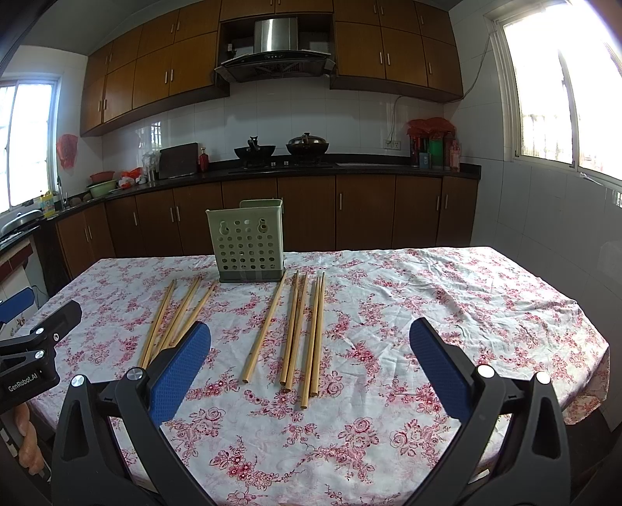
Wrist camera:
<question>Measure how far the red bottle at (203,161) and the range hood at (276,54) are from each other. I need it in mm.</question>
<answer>1095 mm</answer>
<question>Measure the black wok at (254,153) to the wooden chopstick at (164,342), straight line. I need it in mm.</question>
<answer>1547 mm</answer>
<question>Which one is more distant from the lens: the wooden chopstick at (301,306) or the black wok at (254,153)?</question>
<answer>The black wok</answer>
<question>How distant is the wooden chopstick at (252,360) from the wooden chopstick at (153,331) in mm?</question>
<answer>172 mm</answer>
